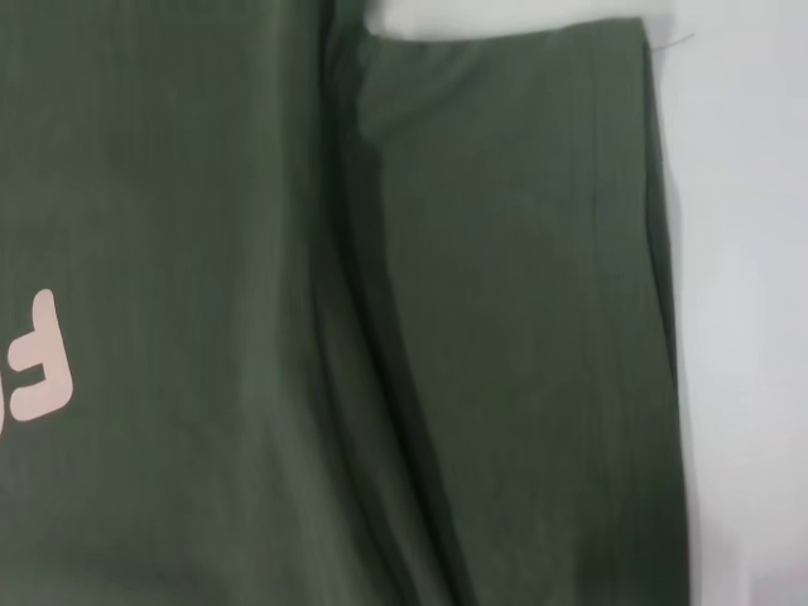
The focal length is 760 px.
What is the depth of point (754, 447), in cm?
19.0
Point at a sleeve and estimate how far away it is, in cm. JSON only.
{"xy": [530, 316], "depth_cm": 21.5}
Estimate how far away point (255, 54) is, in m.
0.26
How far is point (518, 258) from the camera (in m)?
0.22
